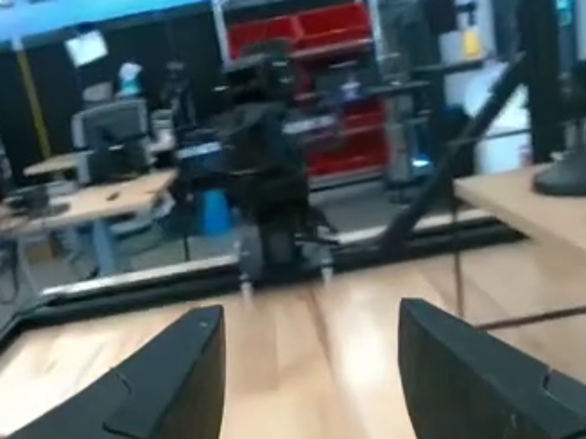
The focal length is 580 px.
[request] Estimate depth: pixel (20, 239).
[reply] That's 81.0 in.
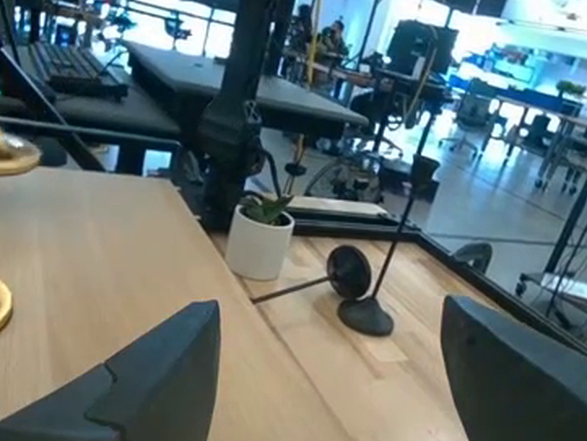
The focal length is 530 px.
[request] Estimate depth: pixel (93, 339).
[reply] That's 9.1 in.
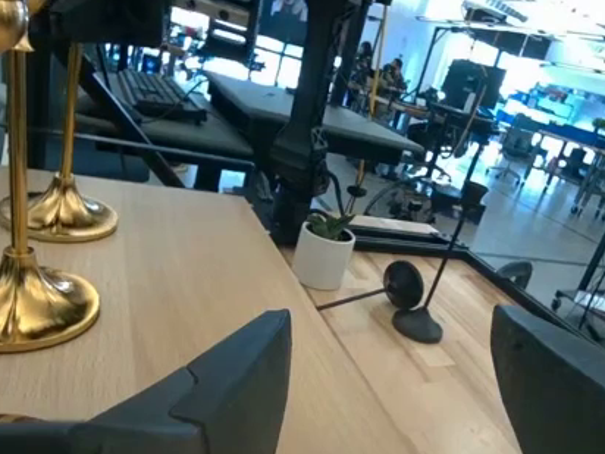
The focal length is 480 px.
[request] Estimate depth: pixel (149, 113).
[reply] That's 42.1 in.
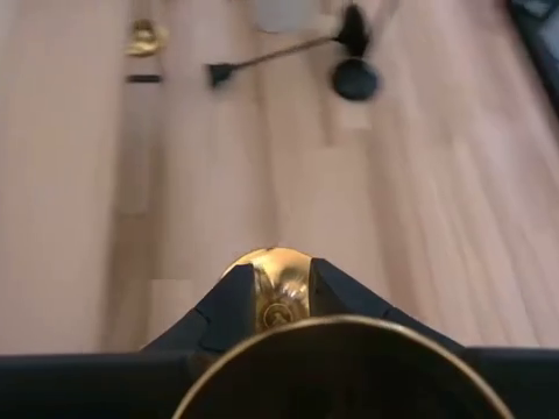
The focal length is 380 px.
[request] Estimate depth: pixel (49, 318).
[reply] That's 8.5 in.
